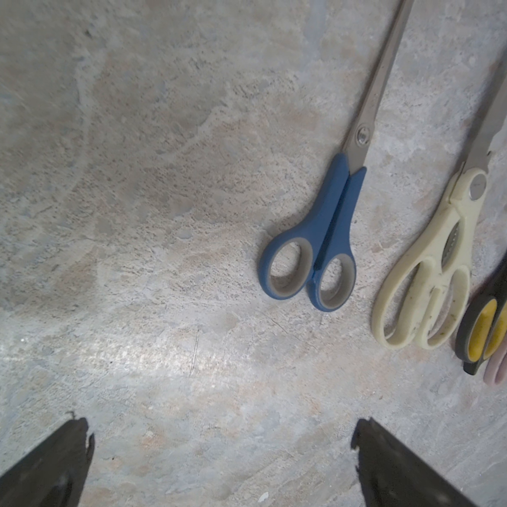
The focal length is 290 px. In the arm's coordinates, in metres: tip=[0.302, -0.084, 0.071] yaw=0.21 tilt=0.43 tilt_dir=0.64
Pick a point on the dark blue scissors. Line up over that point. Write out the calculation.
Dark blue scissors: pixel (321, 233)
Going straight down, the gripper lands at: (179, 338)
Gap right in the image ≈ 0.076 m
Gap up in the image ≈ 0.047 m
Image right, in the arm's axes = (cos(yaw), sin(yaw)) = (cos(0.21), sin(0.21)) = (0.978, 0.208)
Image up, in the arm's axes = (-sin(yaw), cos(yaw)) = (-0.208, 0.978)
Move = gap right × image right + gap up × image up = 0.076 × (0.978, 0.208) + 0.047 × (-0.208, 0.978) = (0.065, 0.062) m
New position = tip + move = (0.302, -0.084) + (0.065, 0.062) = (0.367, -0.022) m
Distance to move = √(0.065² + 0.062²) = 0.090 m
Lined up to begin with (within 0.02 m)? 0.090 ≥ 0.02, so no
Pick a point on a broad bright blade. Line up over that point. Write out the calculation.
Broad bright blade: pixel (497, 112)
Going straight down, the gripper lands at: (179, 338)
Gap right in the image ≈ 0.205 m
Gap up in the image ≈ 0.110 m
Image right, in the arm's axes = (cos(yaw), sin(yaw)) = (cos(0.21), sin(0.21)) = (0.978, 0.208)
Image up, in the arm's axes = (-sin(yaw), cos(yaw)) = (-0.208, 0.978)
Move = gap right × image right + gap up × image up = 0.205 × (0.978, 0.208) + 0.110 × (-0.208, 0.978) = (0.178, 0.150) m
New position = tip + move = (0.302, -0.084) + (0.178, 0.150) = (0.480, 0.066) m
Distance to move = √(0.178² + 0.150²) = 0.233 m
Lined up to begin with (within 0.02 m)? 0.233 ≥ 0.02, so no
